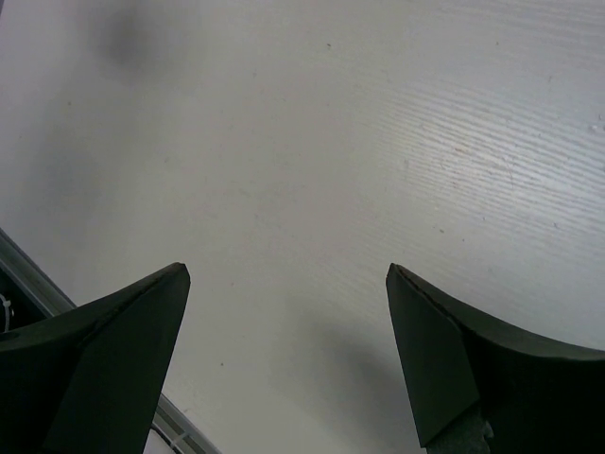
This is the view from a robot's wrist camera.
How far away does the spot at pixel [507, 218] sit from the point where this was shot?
Measured from the camera, the spot at pixel [507, 218] is 8.6 inches away.
How far away does the spot at pixel [57, 174] sit from the point where this was shot?
Measured from the camera, the spot at pixel [57, 174] is 18.3 inches away.
How far away does the spot at pixel [343, 204] sit from the point where this was shot?
Measured from the camera, the spot at pixel [343, 204] is 10.6 inches away.
